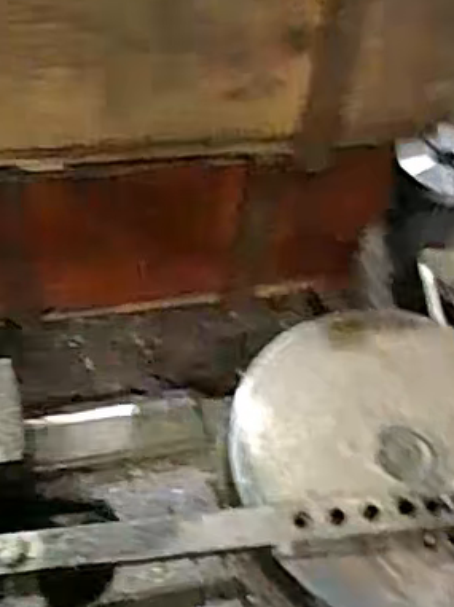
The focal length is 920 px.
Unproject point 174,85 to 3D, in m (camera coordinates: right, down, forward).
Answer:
(-0.031, -0.129, 0.543)

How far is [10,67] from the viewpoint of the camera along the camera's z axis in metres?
0.512

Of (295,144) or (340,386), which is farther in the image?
(295,144)

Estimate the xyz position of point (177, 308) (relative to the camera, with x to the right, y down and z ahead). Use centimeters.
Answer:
(-3.8, 0.4, 71.2)

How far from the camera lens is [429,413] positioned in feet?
1.721

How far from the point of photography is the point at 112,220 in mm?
656

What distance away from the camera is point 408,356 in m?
0.544

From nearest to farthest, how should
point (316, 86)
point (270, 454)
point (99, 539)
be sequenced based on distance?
1. point (99, 539)
2. point (270, 454)
3. point (316, 86)

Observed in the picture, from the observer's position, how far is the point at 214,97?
0.555m

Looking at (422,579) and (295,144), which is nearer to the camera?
(422,579)

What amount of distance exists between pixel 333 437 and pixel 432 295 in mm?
243

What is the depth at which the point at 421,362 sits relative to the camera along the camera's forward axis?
1.780ft

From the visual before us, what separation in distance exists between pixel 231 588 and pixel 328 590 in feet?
0.169

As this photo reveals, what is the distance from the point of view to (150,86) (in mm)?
541

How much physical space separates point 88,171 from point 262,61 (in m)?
0.133

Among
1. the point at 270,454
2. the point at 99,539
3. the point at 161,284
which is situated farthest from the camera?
the point at 161,284

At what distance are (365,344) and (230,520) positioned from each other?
14.2 cm

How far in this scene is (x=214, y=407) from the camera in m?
0.540

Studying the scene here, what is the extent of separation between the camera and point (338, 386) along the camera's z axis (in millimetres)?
525

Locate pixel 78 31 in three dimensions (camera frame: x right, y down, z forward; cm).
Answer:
(-8.2, -15.1, 50.7)

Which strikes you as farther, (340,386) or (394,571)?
(340,386)

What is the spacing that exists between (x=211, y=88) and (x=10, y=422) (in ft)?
0.749

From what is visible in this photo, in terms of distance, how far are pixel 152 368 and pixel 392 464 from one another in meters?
0.246
